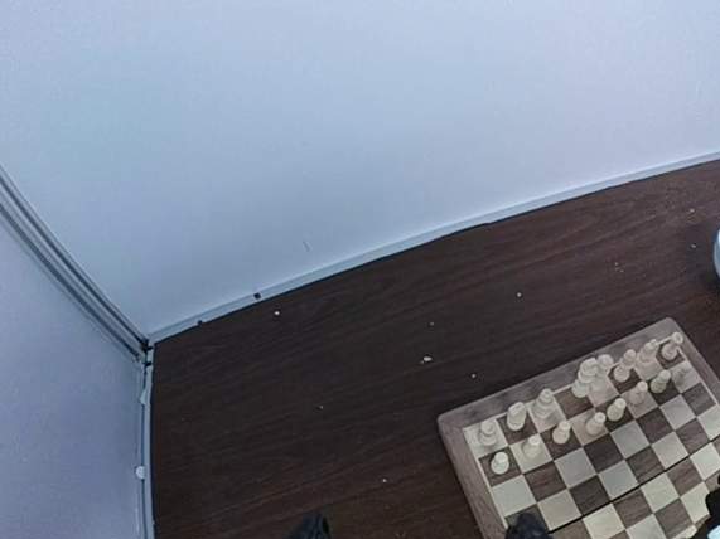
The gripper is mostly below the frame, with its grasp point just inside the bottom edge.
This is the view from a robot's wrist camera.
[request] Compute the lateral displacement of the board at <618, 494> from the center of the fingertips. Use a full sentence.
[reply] Taken left-right from the claw, the board at <618, 494> is located 17.6 cm to the right.
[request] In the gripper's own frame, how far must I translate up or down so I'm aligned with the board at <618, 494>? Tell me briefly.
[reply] Shift 19.0 cm down.
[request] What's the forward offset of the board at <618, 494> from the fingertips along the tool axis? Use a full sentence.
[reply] The forward distance from the fingertips along the tool axis to the board at <618, 494> is 16.8 cm.
